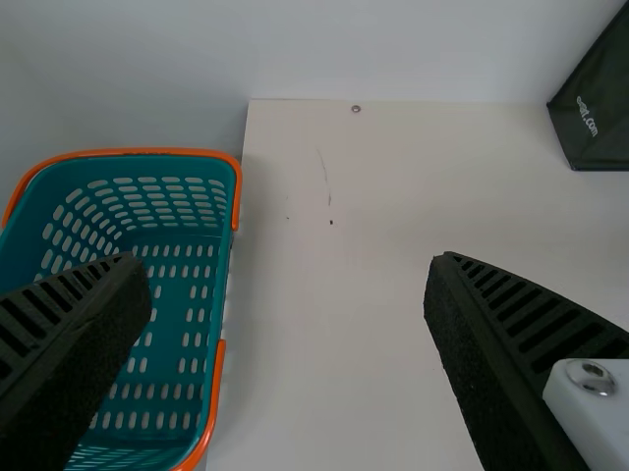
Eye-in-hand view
> From the camera, how far is the surface at column 478, row 62 in cm?
54.5 centimetres
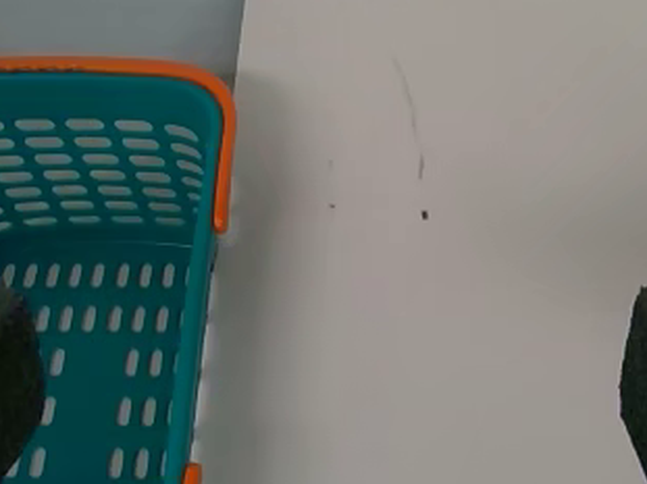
> From the camera, how far is the surface at column 150, row 44 in cm?
70.0 centimetres
